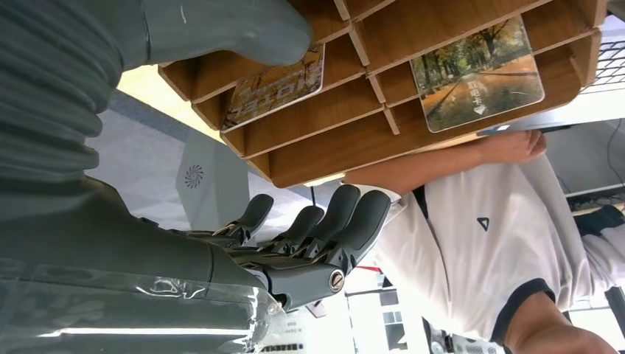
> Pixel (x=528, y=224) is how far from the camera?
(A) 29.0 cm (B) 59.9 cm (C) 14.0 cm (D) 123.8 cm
B
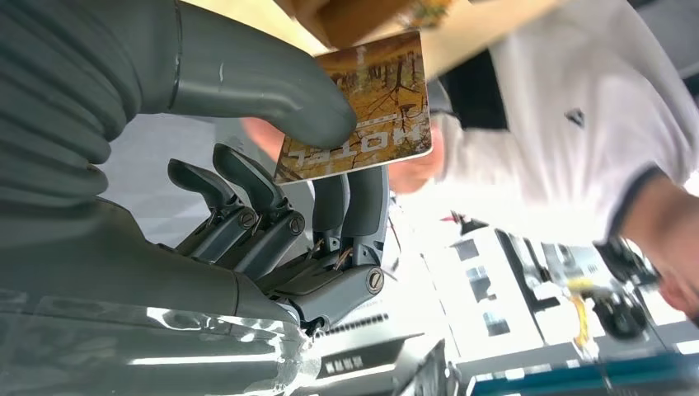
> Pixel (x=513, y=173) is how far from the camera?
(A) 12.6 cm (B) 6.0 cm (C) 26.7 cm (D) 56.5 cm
D
